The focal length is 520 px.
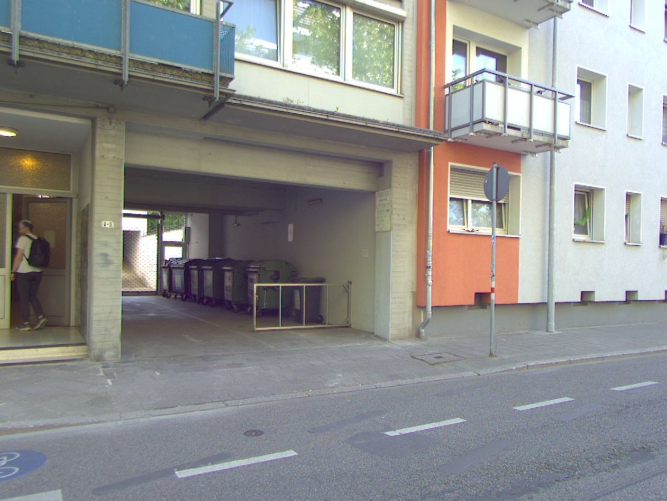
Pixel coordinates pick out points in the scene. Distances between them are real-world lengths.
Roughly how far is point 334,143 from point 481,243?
12.9 ft

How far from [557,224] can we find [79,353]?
34.3 ft

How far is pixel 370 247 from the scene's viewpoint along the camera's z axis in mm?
10887

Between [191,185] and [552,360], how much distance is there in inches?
364

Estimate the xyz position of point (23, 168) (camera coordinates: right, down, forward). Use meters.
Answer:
(-5.43, -1.37, 9.15)

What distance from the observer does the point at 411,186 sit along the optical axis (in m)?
10.3

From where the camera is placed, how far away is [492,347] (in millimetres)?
9236

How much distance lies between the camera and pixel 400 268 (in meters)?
10.2

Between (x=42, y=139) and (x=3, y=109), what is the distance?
1987 millimetres

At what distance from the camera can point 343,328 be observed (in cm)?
1075

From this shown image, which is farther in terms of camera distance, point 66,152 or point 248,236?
point 248,236

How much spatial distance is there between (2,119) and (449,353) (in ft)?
25.4

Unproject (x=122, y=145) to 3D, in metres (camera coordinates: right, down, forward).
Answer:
(-3.28, -1.56, 8.14)

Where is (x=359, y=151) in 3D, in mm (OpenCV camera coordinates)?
(485, -1777, 9750)

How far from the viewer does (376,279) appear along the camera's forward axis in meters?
10.3

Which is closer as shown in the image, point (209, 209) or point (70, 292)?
point (70, 292)

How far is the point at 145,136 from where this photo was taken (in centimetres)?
830

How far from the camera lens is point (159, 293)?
19571 millimetres

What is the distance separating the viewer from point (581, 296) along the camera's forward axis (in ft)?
43.6

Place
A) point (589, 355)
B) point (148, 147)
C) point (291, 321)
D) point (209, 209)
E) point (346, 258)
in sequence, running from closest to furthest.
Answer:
point (148, 147)
point (589, 355)
point (291, 321)
point (346, 258)
point (209, 209)

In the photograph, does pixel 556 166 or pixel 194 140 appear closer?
pixel 194 140

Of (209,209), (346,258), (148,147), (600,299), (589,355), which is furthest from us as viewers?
(209,209)

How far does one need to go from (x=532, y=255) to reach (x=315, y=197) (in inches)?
207
